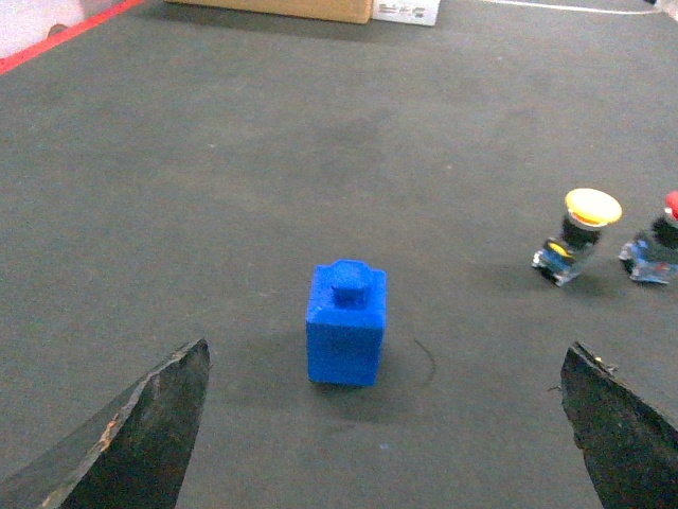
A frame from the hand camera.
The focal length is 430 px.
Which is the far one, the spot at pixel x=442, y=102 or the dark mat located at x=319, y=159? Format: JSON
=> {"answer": "spot at pixel x=442, y=102"}
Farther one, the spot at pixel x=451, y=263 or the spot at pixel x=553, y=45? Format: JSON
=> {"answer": "spot at pixel x=553, y=45"}
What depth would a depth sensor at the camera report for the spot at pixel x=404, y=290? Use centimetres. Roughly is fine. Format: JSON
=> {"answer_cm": 36}
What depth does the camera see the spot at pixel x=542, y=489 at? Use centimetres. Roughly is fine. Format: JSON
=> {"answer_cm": 25}
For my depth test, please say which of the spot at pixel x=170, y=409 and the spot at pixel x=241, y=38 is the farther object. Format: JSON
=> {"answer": "spot at pixel x=241, y=38"}
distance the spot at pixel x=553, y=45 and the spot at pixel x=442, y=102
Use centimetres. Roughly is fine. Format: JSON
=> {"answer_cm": 44}
